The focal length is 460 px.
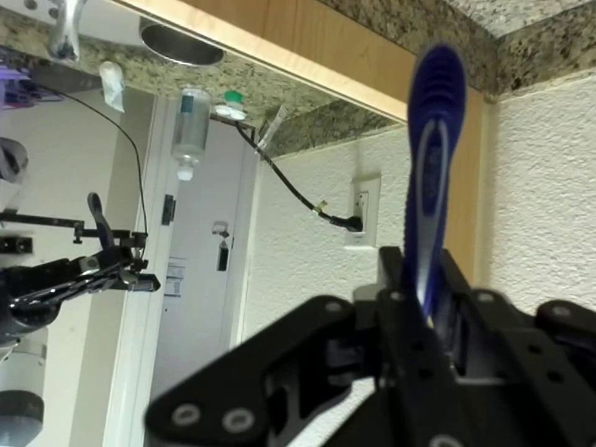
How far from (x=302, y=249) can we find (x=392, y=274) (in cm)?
69.3

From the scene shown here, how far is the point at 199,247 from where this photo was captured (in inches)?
76.59

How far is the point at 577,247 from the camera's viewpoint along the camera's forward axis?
17.55 inches

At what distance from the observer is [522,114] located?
20.16 inches

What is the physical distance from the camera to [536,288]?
1.556 feet

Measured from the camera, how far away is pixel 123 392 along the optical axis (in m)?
1.706

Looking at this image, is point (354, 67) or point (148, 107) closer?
point (354, 67)

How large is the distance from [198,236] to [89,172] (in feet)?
1.527

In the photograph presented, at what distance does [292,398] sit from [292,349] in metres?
0.011

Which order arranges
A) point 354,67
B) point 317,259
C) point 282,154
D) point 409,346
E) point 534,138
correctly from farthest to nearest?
point 282,154 → point 317,259 → point 534,138 → point 354,67 → point 409,346

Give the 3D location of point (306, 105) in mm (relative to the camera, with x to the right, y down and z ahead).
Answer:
(16, -213, 829)

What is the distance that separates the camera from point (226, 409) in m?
0.085

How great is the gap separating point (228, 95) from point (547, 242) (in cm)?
57.6

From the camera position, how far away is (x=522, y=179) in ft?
1.650

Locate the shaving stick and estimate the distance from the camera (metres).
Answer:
(431, 162), 0.130 metres

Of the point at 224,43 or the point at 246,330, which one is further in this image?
the point at 246,330

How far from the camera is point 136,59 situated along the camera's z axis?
2.395ft

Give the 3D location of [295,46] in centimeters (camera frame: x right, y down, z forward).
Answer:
(-0.1, -14.4, 37.4)
